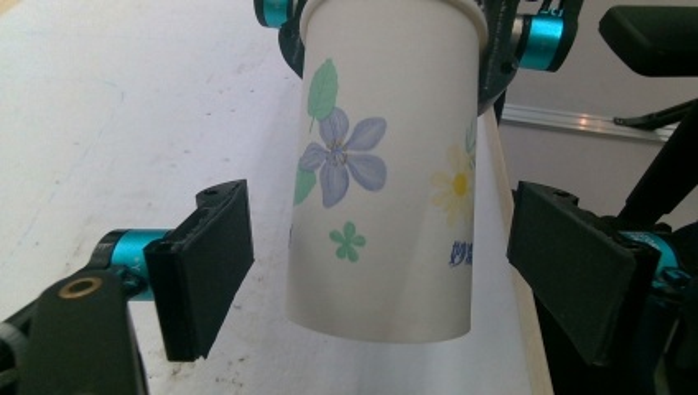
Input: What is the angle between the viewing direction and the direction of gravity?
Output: 36°.
